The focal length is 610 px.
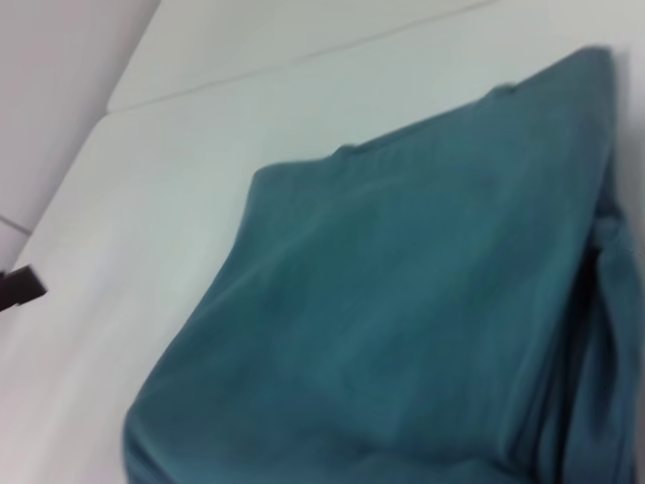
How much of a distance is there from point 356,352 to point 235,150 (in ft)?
0.860

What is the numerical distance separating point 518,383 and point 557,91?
154mm

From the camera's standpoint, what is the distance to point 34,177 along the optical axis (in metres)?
0.780

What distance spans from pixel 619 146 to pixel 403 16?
0.720ft

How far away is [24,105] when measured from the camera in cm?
76.1

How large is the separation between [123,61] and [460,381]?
2.403 ft

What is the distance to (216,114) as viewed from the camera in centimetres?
58.0

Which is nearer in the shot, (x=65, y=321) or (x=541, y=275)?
(x=541, y=275)

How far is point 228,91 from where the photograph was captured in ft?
1.920

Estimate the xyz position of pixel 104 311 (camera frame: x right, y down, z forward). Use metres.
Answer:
(-0.196, 0.058, 0.539)

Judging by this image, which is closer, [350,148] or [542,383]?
[542,383]

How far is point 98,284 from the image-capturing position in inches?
22.49

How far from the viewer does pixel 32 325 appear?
24.52 inches

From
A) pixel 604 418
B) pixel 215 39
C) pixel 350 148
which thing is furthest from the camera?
pixel 215 39

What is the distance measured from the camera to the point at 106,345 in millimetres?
507

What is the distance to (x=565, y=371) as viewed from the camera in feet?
0.798

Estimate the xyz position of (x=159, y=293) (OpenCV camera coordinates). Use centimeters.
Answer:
(-13.5, 3.9, 49.0)

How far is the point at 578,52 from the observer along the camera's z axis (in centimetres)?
31.9

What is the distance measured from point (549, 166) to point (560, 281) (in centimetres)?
6.3

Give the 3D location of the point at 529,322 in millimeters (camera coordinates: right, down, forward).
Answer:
(85, 33, 261)

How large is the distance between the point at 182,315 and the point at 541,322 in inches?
10.90

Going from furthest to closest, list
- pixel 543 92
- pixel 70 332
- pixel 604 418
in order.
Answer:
pixel 70 332 → pixel 543 92 → pixel 604 418

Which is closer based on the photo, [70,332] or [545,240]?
[545,240]
